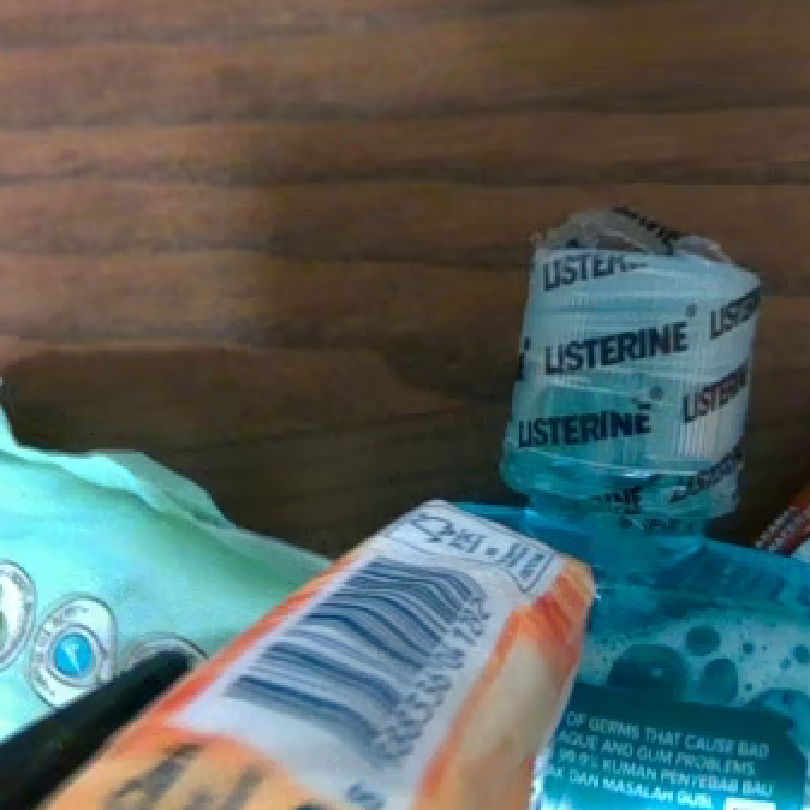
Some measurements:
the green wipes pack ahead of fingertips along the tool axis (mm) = 13
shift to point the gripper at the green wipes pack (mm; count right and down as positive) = (-57, -10)
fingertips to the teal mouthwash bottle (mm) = 23
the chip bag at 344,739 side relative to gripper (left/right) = left
